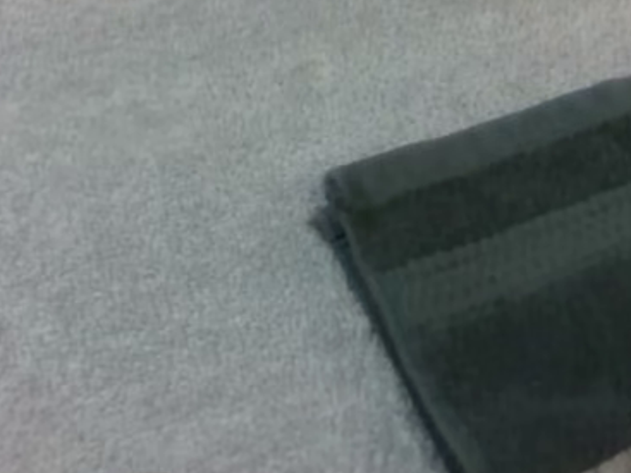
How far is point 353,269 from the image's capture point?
384mm

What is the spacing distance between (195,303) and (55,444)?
0.217ft

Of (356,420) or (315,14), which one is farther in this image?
(315,14)

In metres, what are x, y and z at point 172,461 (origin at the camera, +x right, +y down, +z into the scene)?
(-0.047, 0.074, 0.351)

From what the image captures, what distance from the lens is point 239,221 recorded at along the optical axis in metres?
0.398

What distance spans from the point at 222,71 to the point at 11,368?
0.473ft

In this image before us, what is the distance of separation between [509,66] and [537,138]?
0.122 ft

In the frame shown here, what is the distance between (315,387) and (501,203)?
3.98 inches

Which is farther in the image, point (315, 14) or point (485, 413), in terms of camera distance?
point (315, 14)

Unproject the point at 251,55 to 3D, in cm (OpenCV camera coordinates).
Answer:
(-2.6, -7.4, 43.7)

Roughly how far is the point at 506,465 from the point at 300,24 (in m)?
0.206

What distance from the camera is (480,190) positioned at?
39.7 centimetres

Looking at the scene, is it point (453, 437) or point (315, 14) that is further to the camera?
point (315, 14)

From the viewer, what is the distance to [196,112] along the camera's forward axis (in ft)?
1.391

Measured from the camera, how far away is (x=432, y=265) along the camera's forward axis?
0.382m

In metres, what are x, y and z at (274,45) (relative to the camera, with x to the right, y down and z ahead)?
(-0.017, -0.079, 0.439)

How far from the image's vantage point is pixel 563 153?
15.91 inches

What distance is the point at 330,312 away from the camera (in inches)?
14.80

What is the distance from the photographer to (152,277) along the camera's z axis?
38.7 centimetres

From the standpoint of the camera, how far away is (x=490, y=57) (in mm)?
430

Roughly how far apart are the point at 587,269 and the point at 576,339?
0.029m
